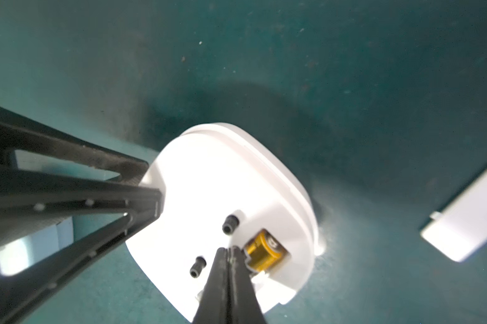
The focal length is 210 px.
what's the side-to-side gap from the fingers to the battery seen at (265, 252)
19 mm right.

